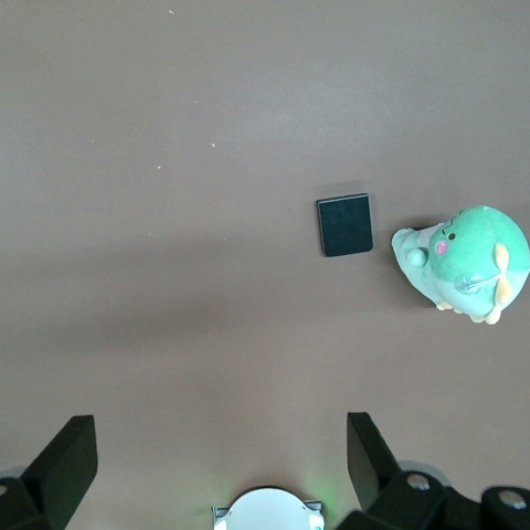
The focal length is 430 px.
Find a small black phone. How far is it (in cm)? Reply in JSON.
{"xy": [345, 223], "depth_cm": 61.0}
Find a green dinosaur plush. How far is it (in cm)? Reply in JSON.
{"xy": [468, 260], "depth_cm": 45.8}
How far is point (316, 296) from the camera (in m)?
0.641
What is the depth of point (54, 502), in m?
0.119
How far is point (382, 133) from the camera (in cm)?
58.9
